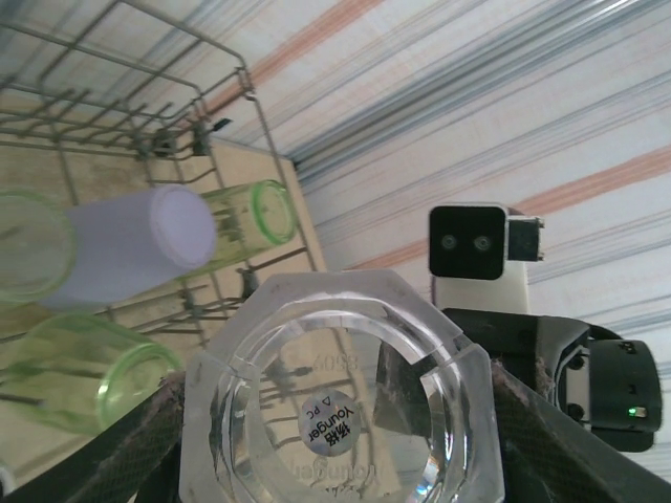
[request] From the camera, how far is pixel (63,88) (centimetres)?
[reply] 42.5
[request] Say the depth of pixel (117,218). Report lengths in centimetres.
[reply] 26.7
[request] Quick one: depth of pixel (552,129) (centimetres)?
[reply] 66.0
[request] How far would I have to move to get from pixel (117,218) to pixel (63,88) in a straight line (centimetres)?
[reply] 25.9
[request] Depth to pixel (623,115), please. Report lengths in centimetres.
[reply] 61.6
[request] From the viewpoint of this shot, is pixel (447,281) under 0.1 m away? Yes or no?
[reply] No.
